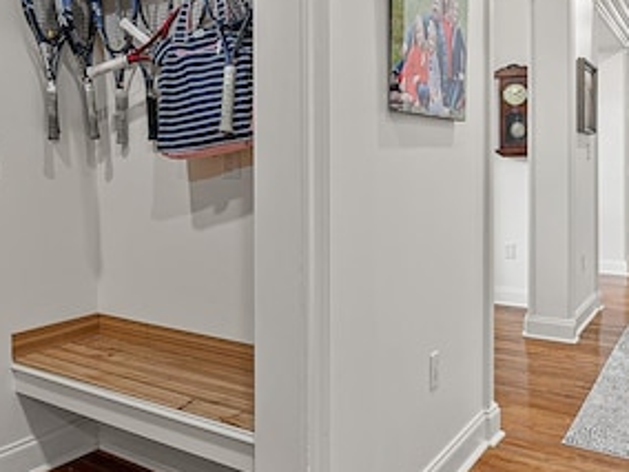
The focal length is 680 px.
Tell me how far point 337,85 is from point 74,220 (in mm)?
1265

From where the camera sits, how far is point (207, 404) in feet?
6.31

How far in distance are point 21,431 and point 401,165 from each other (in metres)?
1.54

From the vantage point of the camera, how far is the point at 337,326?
5.57 feet

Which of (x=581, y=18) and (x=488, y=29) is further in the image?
(x=581, y=18)

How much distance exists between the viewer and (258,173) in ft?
5.16

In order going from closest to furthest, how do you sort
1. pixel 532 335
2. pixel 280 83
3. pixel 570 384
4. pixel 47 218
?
pixel 280 83 → pixel 47 218 → pixel 570 384 → pixel 532 335

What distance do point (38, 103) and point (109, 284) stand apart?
2.46ft

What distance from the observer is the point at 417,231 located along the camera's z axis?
7.10ft

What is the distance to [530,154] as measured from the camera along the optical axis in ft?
15.0

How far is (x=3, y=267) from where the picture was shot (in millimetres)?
2147

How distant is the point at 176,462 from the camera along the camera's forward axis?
2398 mm

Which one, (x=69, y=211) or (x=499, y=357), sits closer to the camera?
(x=69, y=211)

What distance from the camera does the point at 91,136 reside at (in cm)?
245

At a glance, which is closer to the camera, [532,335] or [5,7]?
[5,7]

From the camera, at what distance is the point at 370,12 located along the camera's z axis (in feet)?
5.95

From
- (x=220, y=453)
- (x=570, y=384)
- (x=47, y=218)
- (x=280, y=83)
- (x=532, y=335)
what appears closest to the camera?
(x=280, y=83)

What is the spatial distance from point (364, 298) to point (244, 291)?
23.9 inches

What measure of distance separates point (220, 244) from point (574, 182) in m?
2.99

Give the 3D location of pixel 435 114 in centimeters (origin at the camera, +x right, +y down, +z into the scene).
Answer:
(36, -38, 217)

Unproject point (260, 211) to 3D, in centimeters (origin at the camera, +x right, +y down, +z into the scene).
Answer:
(-13, -6, 159)

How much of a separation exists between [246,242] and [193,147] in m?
0.39

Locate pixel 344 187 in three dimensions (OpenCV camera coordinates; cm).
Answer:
(6, -12, 169)
